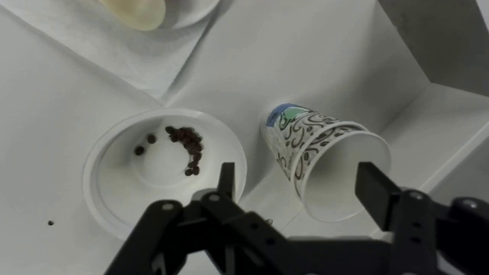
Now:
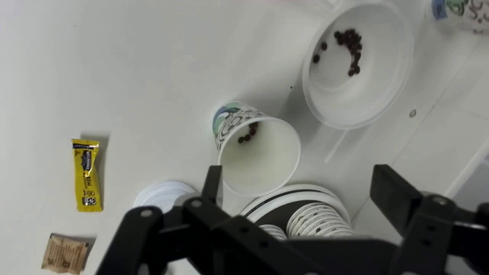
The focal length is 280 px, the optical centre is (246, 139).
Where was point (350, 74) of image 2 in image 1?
[186, 173]
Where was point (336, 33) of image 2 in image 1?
[168, 128]
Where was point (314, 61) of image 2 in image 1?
[137, 153]
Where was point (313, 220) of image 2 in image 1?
out of view
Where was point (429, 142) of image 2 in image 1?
hidden
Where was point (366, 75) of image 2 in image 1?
[204, 178]
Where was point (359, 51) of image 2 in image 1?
[199, 151]
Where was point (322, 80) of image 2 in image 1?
[147, 175]
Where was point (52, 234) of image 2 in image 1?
out of view
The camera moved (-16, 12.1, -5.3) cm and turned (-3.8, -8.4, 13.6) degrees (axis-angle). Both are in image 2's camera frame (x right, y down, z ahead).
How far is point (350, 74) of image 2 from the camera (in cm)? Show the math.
In image 1: (186, 173)
Lens distortion: small
Corrected for the turn = (186, 173) rotated by (3.8, 8.4, -13.6) degrees = (235, 162)
Disparity in x = 235 - 350 = -115 px
Pixels from centre = 235 - 246 = -11 px
Depth = (focal length * move right - pixels from centre * move ahead) / disparity = (280 * (-16) - (-11) * (-5.3)) / (-115) = (-4480 - 58.3) / (-115) = -4538.3 / (-115) = 39.5 cm
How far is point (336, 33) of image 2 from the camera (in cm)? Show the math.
In image 1: (168, 128)
Lens distortion: small
Corrected for the turn = (168, 128) rotated by (3.8, 8.4, -13.6) degrees = (208, 123)
Disparity in x = 208 - 336 = -128 px
Pixels from centre = 208 - 246 = -38 px
Depth = (focal length * move right - pixels from centre * move ahead) / disparity = (280 * (-16) - (-38) * (-5.3)) / (-128) = (-4480 - 201.4) / (-128) = -4681.4 / (-128) = 36.6 cm
